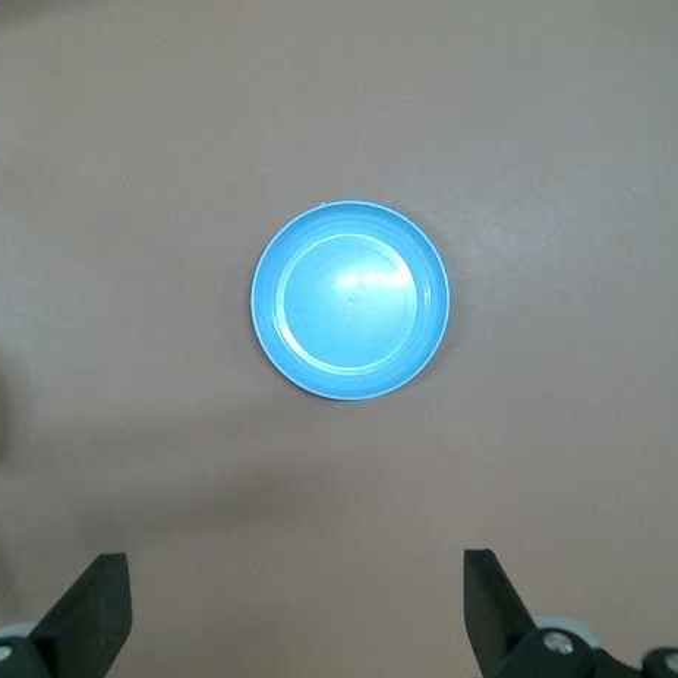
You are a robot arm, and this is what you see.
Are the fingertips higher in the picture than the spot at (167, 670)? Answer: Yes.
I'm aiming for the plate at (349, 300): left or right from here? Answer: Right.
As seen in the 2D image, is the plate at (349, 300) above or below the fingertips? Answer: Above.
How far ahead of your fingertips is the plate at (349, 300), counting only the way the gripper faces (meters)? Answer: 0.427 m.
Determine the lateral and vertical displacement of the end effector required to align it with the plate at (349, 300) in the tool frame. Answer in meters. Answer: 0.030 m to the right and 0.065 m up.
